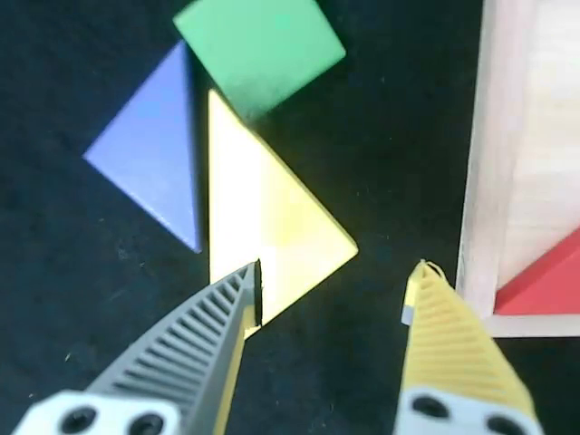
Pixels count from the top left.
what is distance between the blue triangle at pixel (149, 155) and the spot at pixel (221, 107)
Use centimeters. No need to be exact. Write numbers in words. Three centimetres
The spot at pixel (372, 263): less than 30 centimetres from camera? Yes
please estimate depth for the blue triangle at pixel (149, 155)
Use centimeters. No need to be exact. Write numbers in words. Thirteen centimetres
Camera distance of the spot at pixel (221, 107)? Use centimeters. No need to be exact. Write numbers in words. Thirteen centimetres
